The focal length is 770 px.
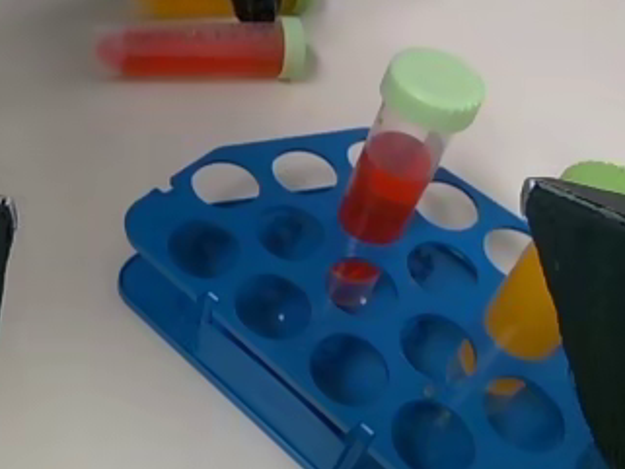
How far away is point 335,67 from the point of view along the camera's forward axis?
439 millimetres

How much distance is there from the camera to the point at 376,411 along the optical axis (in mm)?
263

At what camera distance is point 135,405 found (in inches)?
11.33

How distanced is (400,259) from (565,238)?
212mm

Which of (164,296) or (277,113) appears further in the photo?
(277,113)

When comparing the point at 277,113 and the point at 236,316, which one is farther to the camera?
the point at 277,113

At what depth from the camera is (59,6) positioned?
41.9 cm

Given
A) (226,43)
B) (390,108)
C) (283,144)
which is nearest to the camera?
(390,108)

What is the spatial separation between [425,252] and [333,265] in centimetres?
4.2

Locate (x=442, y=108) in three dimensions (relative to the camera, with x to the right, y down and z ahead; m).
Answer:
(0.043, -0.042, 0.259)

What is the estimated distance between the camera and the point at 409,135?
269mm

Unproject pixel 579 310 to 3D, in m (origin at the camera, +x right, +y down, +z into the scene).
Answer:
(0.030, 0.008, 0.094)

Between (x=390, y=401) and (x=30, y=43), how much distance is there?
27.1cm

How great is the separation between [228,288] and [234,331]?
0.054 ft

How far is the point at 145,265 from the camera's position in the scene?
320 mm

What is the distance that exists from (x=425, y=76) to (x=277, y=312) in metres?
0.100

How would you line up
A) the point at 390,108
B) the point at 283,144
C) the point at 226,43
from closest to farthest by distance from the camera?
the point at 390,108 → the point at 283,144 → the point at 226,43

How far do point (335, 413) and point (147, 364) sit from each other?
0.082 m

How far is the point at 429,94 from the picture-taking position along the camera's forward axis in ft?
0.847

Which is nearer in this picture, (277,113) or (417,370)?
(417,370)

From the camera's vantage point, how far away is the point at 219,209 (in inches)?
11.85

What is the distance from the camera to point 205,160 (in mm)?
316

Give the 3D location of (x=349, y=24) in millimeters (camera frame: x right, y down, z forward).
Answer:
(23, -129, 466)
